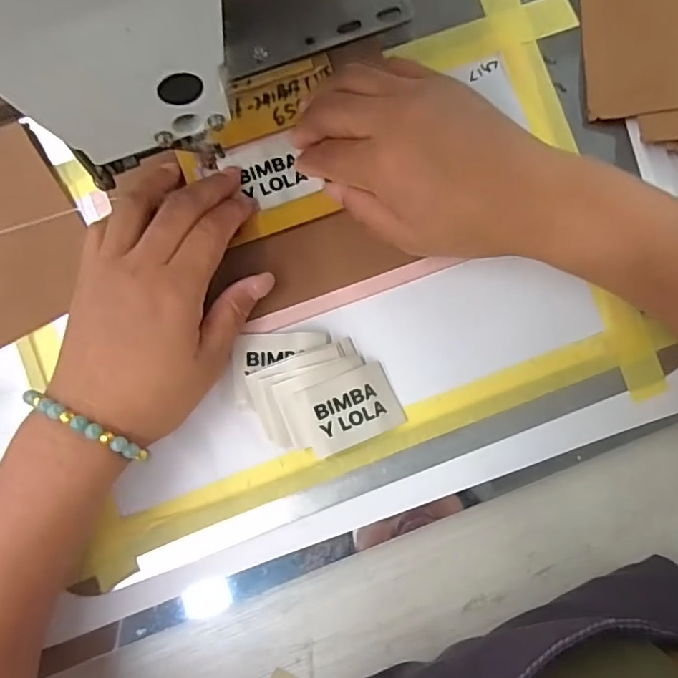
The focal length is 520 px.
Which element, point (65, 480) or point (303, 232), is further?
point (303, 232)

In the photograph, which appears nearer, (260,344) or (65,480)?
(65,480)

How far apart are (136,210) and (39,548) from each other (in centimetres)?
17.5

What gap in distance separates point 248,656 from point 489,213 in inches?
11.58

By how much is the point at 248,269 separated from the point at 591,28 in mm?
265

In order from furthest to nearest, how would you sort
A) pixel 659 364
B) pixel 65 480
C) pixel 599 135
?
pixel 599 135, pixel 659 364, pixel 65 480

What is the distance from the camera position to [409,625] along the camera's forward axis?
0.298 metres

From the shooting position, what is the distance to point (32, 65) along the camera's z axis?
20.4cm

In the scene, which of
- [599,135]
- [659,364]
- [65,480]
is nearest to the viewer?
[65,480]

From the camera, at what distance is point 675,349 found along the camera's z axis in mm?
295

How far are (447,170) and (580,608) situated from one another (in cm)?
22.2

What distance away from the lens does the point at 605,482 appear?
30.1 centimetres

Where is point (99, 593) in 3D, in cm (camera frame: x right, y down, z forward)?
(-13.6, 14.8, 30.1)

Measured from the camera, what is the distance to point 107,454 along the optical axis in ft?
0.872

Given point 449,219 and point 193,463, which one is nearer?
point 449,219

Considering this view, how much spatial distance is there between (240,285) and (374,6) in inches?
7.37

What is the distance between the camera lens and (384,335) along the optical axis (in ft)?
1.046

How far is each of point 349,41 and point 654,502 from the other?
1.123 feet

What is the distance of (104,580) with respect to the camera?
302 millimetres

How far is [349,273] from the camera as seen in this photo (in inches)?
12.76

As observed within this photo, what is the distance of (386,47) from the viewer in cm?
35.0

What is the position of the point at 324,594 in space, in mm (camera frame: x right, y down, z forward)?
(-8, 160, 306)

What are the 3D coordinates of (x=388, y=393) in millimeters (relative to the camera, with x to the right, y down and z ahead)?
(31, 34, 306)
